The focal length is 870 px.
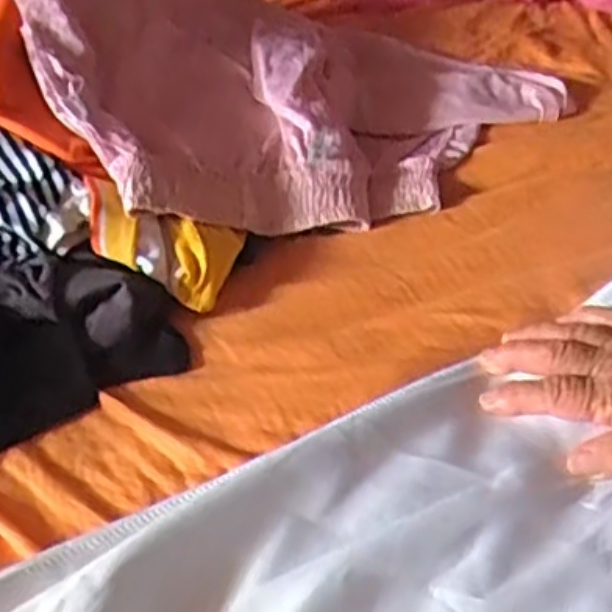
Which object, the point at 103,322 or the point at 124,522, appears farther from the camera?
the point at 103,322

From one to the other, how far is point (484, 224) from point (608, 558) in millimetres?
277

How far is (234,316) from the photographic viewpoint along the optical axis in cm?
55.9

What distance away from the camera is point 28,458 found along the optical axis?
0.492 metres

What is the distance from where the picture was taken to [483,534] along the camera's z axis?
1.360 feet

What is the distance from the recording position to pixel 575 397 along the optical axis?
1.513ft

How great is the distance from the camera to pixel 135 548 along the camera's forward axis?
0.394m

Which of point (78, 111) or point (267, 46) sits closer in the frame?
point (78, 111)

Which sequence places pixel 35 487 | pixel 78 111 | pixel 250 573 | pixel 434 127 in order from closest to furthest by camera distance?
1. pixel 250 573
2. pixel 35 487
3. pixel 78 111
4. pixel 434 127

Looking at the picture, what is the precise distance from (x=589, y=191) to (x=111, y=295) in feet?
1.153

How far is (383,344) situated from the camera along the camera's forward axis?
20.73 inches

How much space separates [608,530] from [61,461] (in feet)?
0.954

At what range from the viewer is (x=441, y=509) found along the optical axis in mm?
428

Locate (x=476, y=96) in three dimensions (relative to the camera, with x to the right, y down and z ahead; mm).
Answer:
(144, -177, 721)

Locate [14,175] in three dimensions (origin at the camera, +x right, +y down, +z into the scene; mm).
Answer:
(-192, -86, 585)

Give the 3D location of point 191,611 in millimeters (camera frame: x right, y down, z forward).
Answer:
(-50, 134, 387)

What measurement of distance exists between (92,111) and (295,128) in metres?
0.145

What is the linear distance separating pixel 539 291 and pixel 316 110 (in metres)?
0.225

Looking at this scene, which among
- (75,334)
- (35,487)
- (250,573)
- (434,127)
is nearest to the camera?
(250,573)

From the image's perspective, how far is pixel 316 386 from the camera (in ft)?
1.654

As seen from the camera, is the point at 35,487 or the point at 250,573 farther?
the point at 35,487

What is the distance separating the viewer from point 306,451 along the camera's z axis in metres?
0.440

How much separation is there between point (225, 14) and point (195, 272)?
294mm
